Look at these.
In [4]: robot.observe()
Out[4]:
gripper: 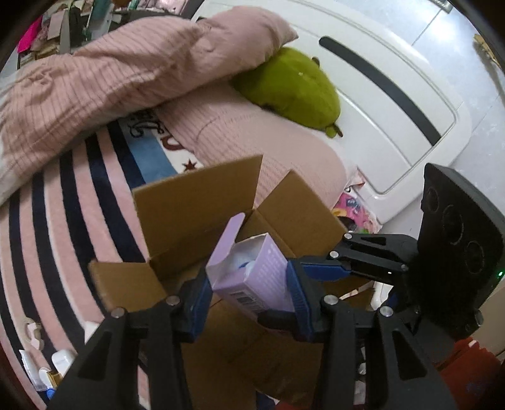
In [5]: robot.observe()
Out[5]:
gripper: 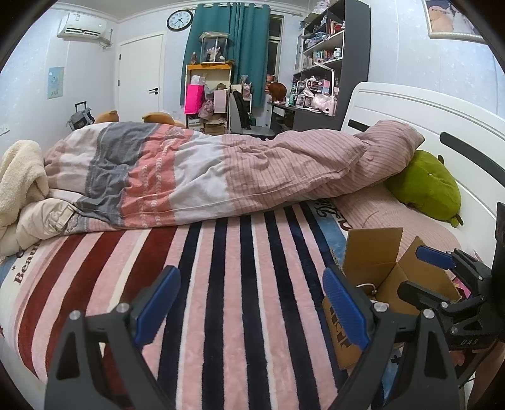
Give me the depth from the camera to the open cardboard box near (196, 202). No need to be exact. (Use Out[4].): 0.16 m
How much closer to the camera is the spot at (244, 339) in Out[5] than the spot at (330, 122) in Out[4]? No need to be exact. 0.21 m
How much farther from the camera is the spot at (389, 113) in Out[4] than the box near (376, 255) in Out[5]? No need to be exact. 0.15 m
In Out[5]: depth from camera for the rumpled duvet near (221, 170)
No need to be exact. 0.52 m
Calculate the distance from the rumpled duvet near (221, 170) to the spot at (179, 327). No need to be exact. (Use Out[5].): 0.40 m
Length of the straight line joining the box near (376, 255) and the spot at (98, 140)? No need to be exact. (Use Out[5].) 0.82 m
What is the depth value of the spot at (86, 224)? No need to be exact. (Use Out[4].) 0.21 m
